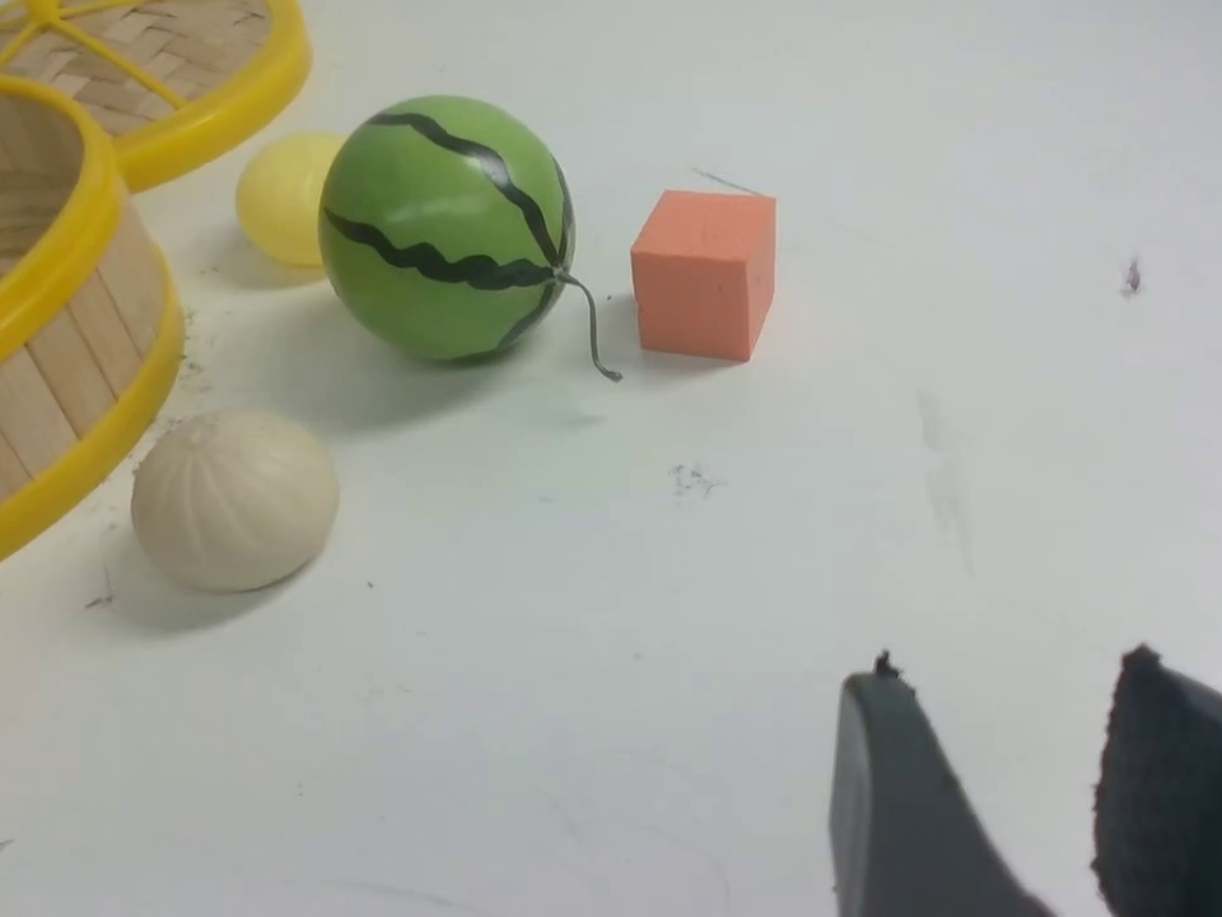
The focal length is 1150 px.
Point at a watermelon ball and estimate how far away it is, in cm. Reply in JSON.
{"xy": [446, 205], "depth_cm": 31.7}
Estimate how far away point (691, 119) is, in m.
0.45
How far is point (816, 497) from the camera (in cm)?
30.7
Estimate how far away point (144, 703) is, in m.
0.29
